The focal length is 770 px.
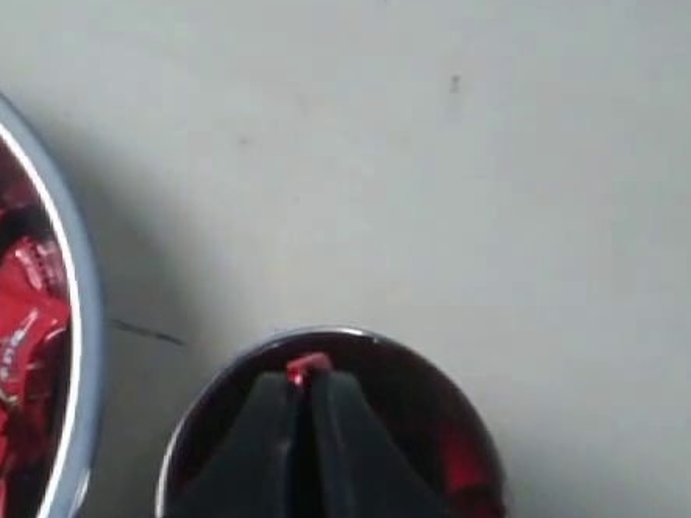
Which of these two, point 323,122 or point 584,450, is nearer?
point 584,450

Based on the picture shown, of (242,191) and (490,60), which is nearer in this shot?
(242,191)

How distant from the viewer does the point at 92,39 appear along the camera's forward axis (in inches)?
10.62

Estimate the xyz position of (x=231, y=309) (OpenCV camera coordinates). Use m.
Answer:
(-0.035, 0.016, 0.238)

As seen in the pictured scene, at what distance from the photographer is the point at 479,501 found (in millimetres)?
153

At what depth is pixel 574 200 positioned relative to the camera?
0.272 metres

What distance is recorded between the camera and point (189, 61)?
272mm

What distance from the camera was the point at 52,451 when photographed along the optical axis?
186 millimetres

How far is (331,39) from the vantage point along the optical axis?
28.5 centimetres

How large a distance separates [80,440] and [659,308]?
0.184 meters

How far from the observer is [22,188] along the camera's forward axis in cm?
21.2

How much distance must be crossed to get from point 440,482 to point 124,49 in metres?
0.190

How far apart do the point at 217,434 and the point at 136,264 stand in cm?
10.1

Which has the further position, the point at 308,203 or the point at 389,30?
the point at 389,30

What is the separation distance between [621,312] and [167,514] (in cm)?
20.8

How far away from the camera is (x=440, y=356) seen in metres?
0.242

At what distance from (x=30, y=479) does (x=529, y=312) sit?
15.5 centimetres

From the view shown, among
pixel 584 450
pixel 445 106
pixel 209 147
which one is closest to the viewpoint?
pixel 584 450

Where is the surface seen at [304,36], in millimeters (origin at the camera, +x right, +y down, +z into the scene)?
(-15, -83, 284)

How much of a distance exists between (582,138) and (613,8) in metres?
0.066

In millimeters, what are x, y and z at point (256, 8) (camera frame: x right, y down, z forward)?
(-34, -95, 286)

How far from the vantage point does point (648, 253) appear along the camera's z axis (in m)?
0.267

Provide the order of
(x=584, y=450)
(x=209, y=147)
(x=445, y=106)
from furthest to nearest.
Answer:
(x=445, y=106)
(x=209, y=147)
(x=584, y=450)
